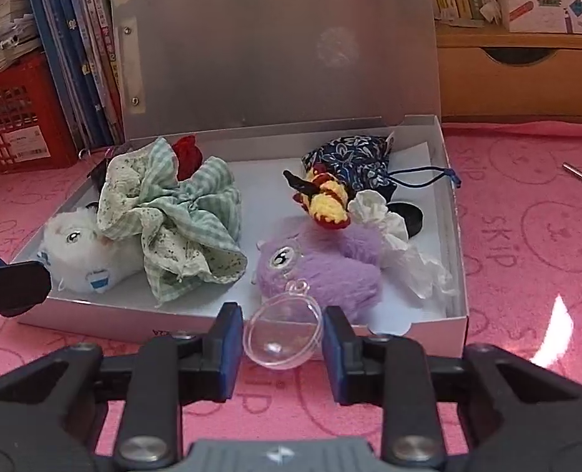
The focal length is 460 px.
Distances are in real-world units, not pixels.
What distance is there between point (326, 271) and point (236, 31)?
Roughly 27.1 centimetres

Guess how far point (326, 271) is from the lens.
Roughly 23.6 centimetres

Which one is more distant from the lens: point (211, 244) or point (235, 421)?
Point (211, 244)

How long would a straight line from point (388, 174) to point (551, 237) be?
Roughly 12.9 centimetres

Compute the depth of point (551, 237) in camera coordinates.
Roughly 27.9 centimetres

